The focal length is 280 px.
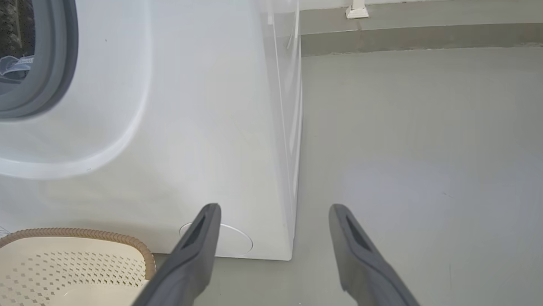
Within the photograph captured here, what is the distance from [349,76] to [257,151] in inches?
24.92

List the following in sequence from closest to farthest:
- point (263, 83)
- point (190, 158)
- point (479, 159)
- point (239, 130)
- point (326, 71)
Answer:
point (263, 83) → point (239, 130) → point (190, 158) → point (479, 159) → point (326, 71)

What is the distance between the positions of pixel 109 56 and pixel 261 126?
14.0cm

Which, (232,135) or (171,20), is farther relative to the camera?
(232,135)

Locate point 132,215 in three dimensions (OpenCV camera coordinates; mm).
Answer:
(-196, 89, 378)

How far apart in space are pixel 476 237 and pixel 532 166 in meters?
0.217

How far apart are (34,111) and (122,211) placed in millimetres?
160

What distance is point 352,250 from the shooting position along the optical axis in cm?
8.0

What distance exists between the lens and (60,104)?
0.273 meters

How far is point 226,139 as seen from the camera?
254mm

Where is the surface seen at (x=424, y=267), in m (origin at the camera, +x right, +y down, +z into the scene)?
(0.234, 0.175, 0.409)

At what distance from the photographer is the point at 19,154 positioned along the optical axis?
13.13 inches

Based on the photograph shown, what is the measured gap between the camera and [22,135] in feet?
1.024

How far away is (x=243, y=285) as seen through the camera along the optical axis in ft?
1.401

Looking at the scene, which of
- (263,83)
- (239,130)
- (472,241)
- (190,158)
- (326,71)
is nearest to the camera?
(263,83)

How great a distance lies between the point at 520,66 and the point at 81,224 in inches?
42.93

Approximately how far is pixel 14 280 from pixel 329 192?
542 millimetres

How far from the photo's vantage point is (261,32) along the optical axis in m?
0.191

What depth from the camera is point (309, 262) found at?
0.437 metres

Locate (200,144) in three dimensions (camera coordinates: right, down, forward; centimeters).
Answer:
(-6.7, -0.8, 26.2)

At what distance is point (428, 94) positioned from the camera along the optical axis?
0.705m

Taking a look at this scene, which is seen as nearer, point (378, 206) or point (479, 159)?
point (378, 206)

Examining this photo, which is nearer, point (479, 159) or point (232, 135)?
point (232, 135)
